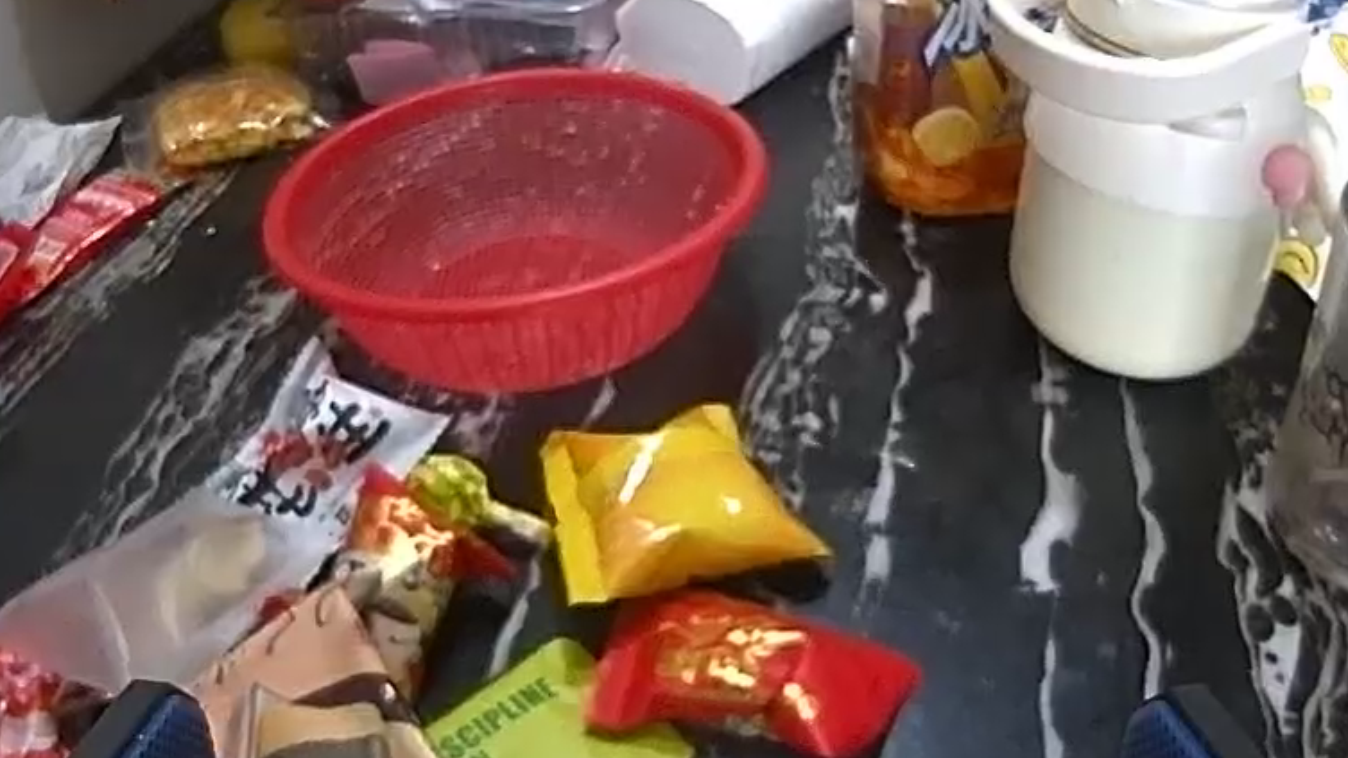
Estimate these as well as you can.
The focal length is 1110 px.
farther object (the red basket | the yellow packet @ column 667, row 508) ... The red basket.
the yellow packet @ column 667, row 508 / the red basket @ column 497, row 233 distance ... 8 inches.
